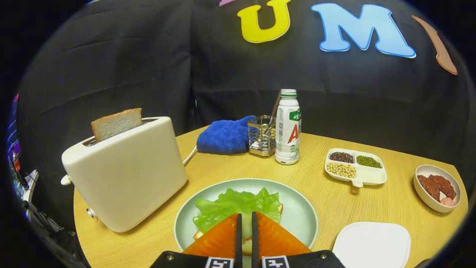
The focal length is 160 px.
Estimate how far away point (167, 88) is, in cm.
90.3
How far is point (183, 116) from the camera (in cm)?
107.4
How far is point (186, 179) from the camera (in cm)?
33.4
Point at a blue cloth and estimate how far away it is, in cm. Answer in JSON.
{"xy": [225, 137], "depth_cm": 51.0}
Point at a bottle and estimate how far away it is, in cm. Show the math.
Location: (287, 125)
Endpoints: (275, 126), (301, 127)
Size in the image = √((301 − 275)² + (127 − 126)²) = 26 px
Physical size ≈ 6.4 cm
Depth = focal length × physical size ÷ size in the image = 160 × 6.4 ÷ 26 = 39.4 cm
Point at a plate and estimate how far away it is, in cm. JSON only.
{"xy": [299, 213], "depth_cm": 24.1}
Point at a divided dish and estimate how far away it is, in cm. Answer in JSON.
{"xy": [356, 167], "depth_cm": 34.7}
